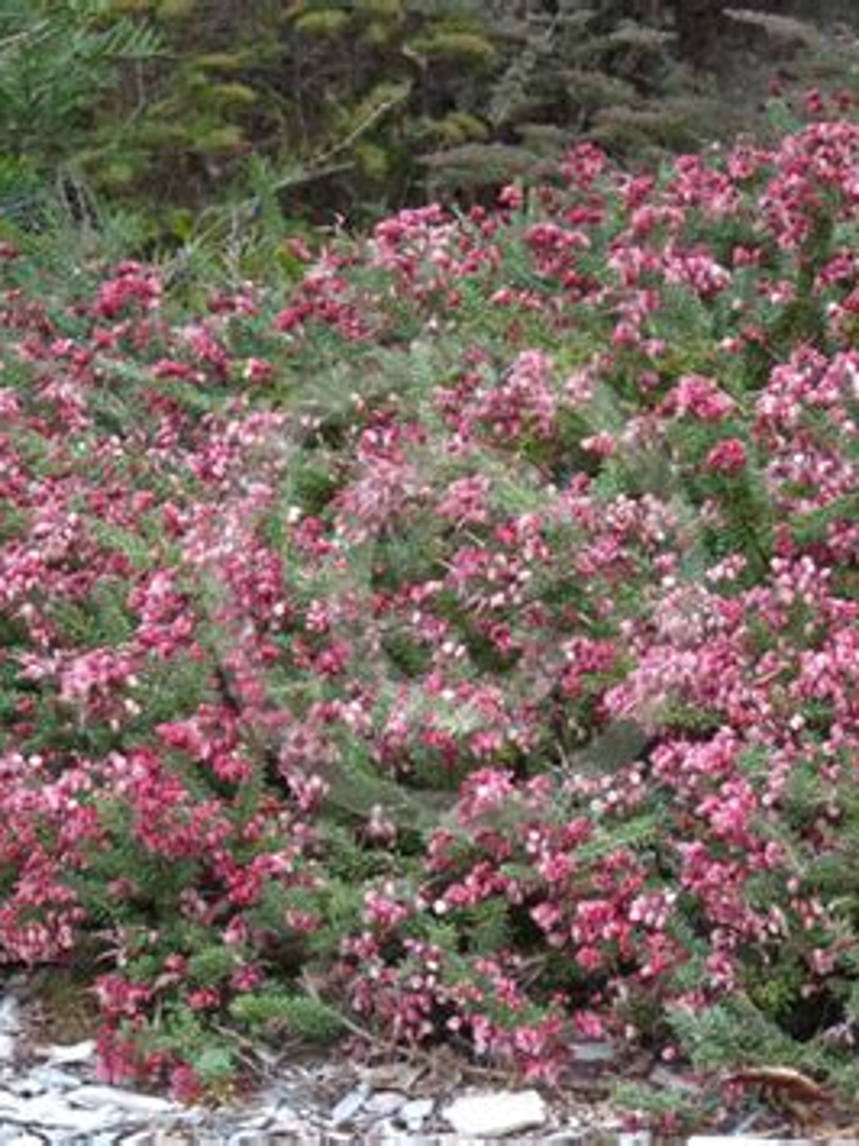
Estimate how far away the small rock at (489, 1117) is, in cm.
325.6
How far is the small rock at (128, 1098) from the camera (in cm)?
338.9
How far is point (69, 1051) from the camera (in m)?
3.541
